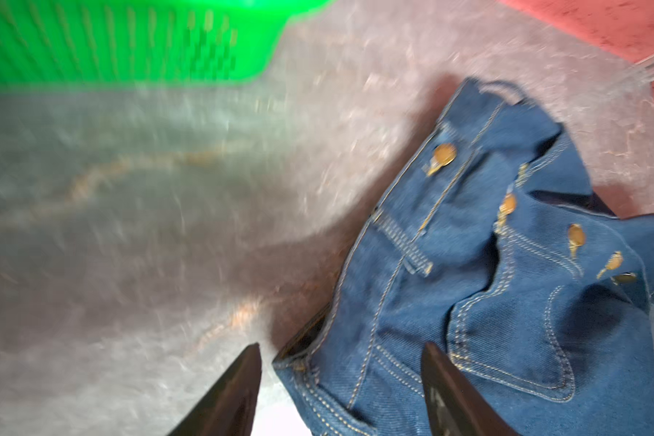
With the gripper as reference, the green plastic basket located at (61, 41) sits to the left.
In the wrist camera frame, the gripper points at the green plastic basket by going up.
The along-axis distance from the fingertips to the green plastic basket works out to 6.6 cm.
